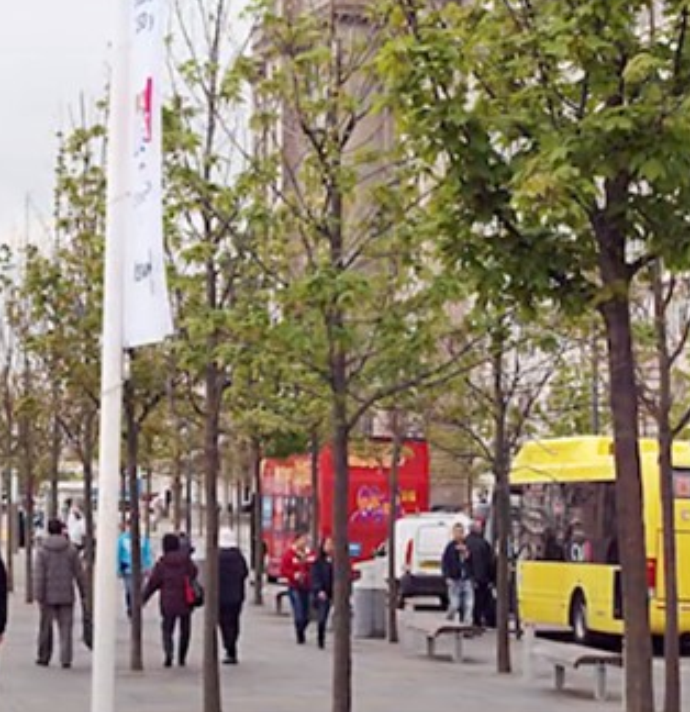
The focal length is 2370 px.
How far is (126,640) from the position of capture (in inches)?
1381

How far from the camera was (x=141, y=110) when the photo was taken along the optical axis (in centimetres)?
1496

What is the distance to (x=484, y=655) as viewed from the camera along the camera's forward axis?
33680mm

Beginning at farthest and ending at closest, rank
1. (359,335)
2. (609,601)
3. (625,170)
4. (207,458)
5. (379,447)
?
(379,447), (609,601), (207,458), (359,335), (625,170)

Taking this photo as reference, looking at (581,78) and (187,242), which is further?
(187,242)

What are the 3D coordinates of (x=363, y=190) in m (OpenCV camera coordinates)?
(0.15, -1.29, 18.47)

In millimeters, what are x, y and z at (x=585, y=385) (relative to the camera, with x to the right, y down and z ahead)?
(5070, 625, 49984)

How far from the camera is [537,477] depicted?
1420 inches

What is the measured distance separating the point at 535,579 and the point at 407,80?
24995mm

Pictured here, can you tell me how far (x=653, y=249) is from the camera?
36.2ft

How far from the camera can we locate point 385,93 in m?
11.5

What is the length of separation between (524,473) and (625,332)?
82.9 feet

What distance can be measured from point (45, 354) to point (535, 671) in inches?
339

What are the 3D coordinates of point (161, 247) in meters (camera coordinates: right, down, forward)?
(-1.13, -0.67, 14.58)

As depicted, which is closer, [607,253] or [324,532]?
[607,253]

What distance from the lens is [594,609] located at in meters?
33.1

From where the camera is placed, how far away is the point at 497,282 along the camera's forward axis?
38.1ft

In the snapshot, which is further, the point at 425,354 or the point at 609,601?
the point at 609,601

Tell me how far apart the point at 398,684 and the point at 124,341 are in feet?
43.1

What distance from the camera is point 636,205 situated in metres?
11.0

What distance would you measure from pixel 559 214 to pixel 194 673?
58.8 feet

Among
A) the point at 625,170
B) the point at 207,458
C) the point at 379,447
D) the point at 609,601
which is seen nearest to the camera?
the point at 625,170

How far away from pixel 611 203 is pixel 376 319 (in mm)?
7058
